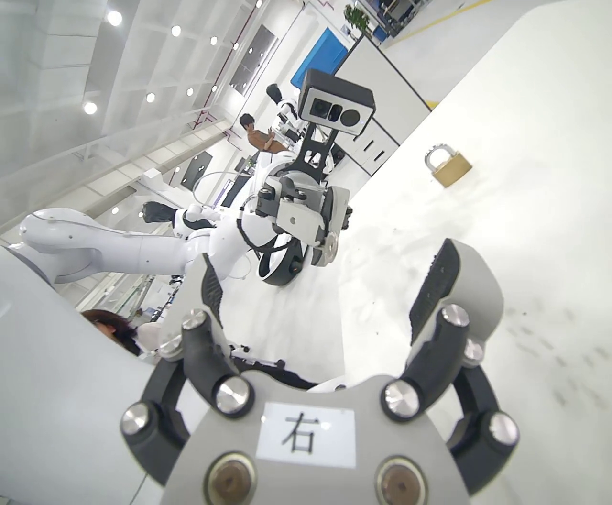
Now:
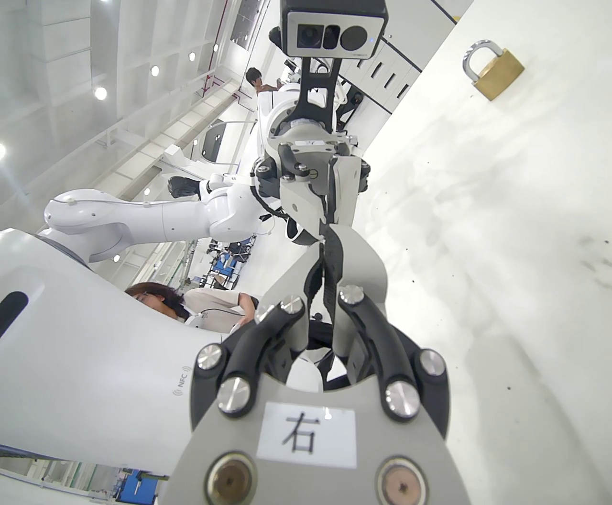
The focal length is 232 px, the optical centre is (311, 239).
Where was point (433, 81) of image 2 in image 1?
[402, 161]
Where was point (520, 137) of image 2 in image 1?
[466, 221]
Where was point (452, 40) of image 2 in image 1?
[419, 131]
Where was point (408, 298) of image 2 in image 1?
[373, 349]
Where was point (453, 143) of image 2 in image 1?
[416, 216]
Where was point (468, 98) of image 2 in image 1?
[428, 182]
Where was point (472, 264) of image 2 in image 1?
hidden
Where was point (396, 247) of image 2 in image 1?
[364, 300]
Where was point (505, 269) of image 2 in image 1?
hidden
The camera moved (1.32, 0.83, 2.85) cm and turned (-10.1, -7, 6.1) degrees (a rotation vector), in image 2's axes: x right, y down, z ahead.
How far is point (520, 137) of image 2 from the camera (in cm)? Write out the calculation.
Match in image 1: (466, 221)
Lens distortion: too large to triangulate
Estimated depth: about 20.2 cm
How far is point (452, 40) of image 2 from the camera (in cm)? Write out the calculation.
Match in image 1: (419, 131)
Lens distortion: too large to triangulate
Estimated depth: about 37.5 cm
